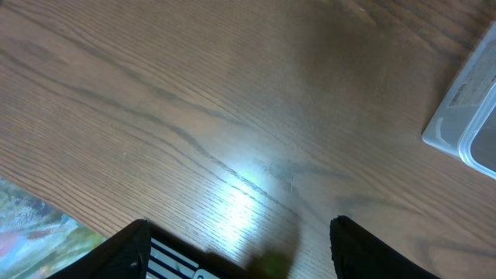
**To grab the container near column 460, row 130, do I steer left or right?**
right

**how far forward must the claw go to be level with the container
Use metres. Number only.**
0.138

